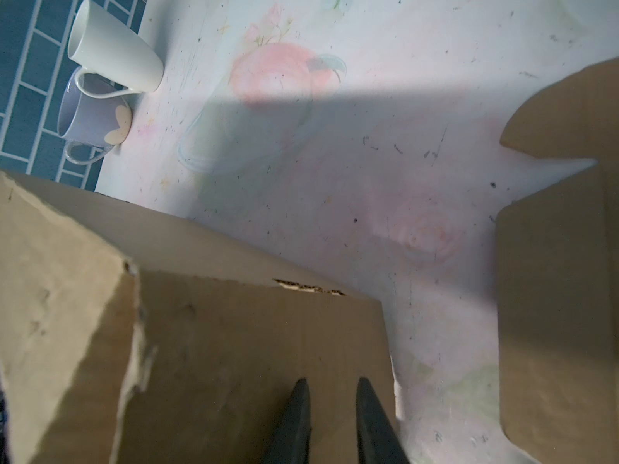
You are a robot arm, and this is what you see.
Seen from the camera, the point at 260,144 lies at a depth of 30 centimeters.
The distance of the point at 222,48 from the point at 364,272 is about 36 centimeters.
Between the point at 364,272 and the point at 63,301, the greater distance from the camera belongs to the point at 364,272.
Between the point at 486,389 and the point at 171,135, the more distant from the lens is the point at 171,135.
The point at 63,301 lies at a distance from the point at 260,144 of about 25 centimeters.
